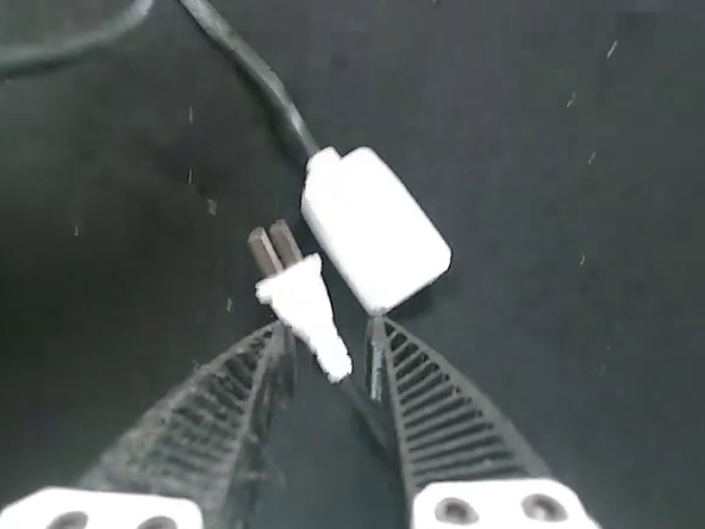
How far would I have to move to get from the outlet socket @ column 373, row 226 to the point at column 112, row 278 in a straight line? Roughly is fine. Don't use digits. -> three inches
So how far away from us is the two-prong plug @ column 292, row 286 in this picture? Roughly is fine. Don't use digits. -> seven inches
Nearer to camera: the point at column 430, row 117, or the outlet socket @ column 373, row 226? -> the outlet socket @ column 373, row 226
